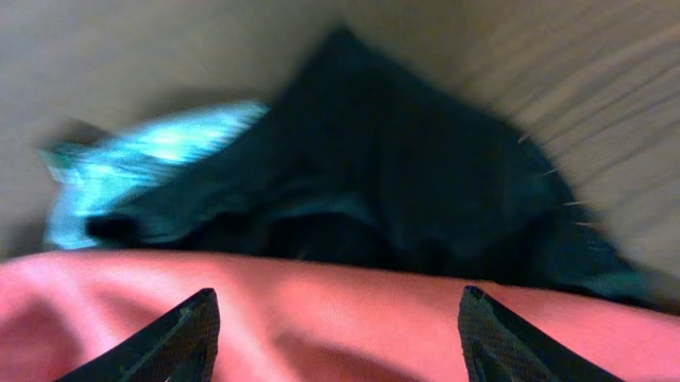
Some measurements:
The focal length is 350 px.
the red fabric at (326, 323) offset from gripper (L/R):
0.3 centimetres left
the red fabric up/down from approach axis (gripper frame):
0.8 centimetres down
